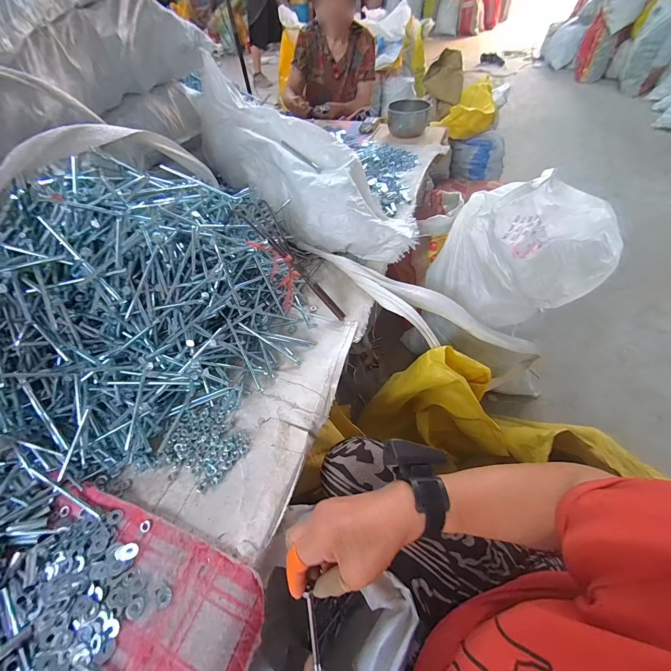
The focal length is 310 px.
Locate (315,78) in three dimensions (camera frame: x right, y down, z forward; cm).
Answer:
(-8.8, -113.3, 136.4)

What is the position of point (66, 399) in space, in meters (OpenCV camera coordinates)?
(-0.445, 0.106, 0.512)

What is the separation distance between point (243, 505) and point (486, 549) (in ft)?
1.084

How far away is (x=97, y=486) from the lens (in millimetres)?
444

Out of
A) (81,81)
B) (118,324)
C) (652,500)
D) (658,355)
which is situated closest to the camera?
(652,500)

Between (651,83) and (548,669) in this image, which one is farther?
(651,83)

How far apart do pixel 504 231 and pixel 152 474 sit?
3.086ft

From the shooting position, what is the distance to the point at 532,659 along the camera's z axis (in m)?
0.225

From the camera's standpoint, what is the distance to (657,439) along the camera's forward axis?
0.865 meters

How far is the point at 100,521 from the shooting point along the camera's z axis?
41.5 cm

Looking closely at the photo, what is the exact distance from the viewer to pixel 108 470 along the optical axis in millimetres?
454

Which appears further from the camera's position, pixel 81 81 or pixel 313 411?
pixel 81 81

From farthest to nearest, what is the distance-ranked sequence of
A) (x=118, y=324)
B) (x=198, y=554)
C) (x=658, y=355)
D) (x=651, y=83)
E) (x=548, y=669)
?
1. (x=651, y=83)
2. (x=658, y=355)
3. (x=118, y=324)
4. (x=198, y=554)
5. (x=548, y=669)

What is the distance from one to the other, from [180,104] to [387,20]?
1975mm

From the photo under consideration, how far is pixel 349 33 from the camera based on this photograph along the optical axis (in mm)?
1242

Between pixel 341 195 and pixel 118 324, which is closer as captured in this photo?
pixel 118 324

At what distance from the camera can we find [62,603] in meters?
0.350

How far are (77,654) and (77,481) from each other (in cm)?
19.6

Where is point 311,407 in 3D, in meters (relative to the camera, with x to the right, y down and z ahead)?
(-0.039, 0.117, 0.504)

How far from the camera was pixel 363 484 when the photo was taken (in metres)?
0.440

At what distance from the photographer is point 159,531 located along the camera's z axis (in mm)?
406

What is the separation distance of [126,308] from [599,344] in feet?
4.436

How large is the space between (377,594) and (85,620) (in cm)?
35.0
